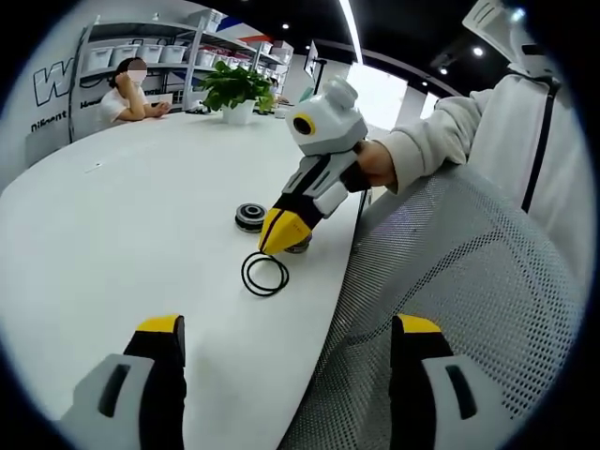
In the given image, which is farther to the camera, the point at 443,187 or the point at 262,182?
the point at 262,182

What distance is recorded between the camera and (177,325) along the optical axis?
0.267ft

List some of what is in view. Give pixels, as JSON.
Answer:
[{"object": "mesh chair", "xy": [441, 308]}]

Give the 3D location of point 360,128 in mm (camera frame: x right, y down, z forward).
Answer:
(68, -105, 181)

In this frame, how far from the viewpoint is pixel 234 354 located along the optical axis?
0.419ft

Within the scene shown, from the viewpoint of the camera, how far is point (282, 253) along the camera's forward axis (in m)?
0.23

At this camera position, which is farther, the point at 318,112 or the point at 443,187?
the point at 443,187

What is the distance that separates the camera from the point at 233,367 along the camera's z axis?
0.389 ft

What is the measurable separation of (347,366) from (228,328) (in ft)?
0.37

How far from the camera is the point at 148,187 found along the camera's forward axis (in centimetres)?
27.2

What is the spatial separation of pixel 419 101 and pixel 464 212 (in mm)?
5944

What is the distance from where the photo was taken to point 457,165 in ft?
0.68

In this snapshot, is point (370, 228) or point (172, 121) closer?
point (370, 228)

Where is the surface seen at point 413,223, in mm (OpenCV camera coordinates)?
(157, -6, 230)

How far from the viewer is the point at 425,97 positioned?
3630 millimetres

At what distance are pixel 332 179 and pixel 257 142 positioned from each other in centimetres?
50.0

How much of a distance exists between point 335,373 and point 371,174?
0.22m

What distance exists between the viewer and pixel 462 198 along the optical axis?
172mm
